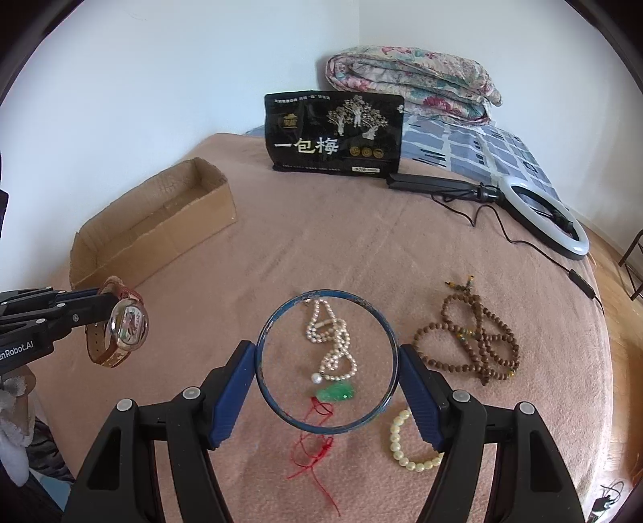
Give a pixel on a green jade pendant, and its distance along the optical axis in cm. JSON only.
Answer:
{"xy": [335, 394], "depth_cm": 18.4}

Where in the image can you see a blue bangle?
[385, 322]

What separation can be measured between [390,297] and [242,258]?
0.567 feet

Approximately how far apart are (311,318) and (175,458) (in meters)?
0.190

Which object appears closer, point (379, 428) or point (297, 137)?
point (379, 428)

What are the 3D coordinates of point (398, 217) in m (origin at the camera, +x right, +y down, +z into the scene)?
(0.105, -0.088, 0.329)

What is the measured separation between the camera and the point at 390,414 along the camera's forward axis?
17.1 centimetres

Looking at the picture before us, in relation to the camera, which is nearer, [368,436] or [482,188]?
[368,436]

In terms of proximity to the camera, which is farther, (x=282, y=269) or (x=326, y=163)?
(x=326, y=163)

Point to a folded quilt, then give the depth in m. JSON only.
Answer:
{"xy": [409, 84], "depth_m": 0.731}

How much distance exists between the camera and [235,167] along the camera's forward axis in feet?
1.469

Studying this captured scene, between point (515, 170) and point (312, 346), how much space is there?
78.9cm

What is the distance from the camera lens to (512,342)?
19.4 centimetres

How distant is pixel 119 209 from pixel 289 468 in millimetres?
447

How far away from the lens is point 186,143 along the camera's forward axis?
1.675 ft

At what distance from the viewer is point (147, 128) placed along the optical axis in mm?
388

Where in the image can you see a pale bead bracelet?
[398,452]

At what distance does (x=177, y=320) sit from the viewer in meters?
0.229

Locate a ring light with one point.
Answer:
(542, 213)

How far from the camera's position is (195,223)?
27.7 centimetres

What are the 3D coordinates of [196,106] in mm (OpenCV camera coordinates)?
(-340, -463, 475)

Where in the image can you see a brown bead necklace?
(470,338)

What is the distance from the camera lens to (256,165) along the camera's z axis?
1.461ft
